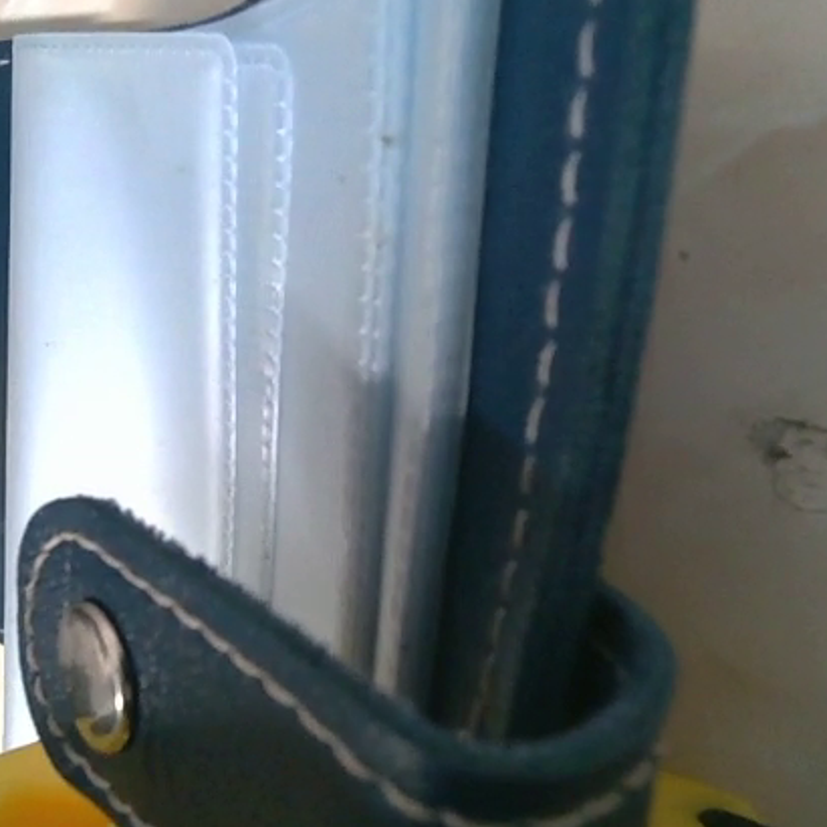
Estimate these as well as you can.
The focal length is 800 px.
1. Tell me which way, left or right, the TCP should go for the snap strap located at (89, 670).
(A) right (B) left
(B)
